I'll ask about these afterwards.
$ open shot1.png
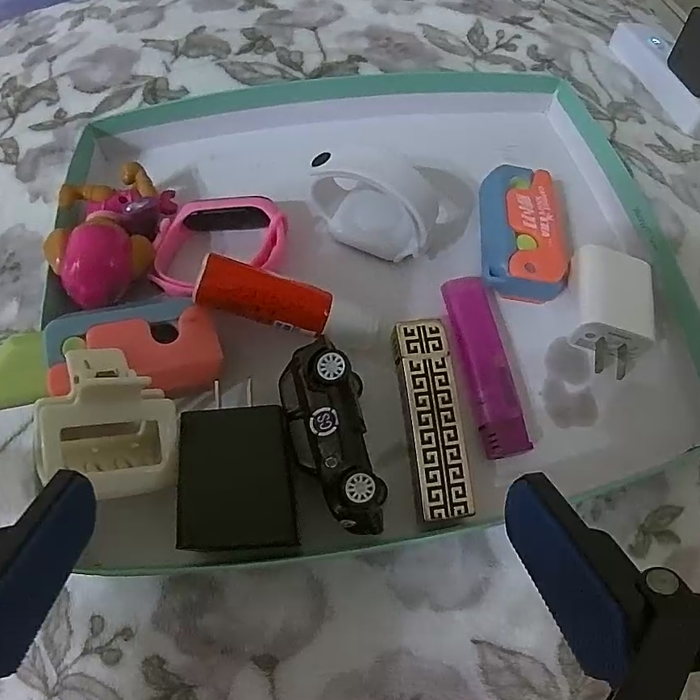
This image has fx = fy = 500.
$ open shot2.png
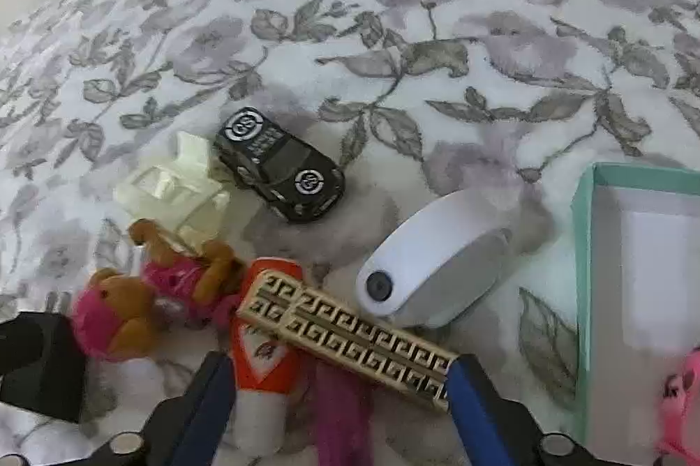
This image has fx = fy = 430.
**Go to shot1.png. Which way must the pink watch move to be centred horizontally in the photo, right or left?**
right

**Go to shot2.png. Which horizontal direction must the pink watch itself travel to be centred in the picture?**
left

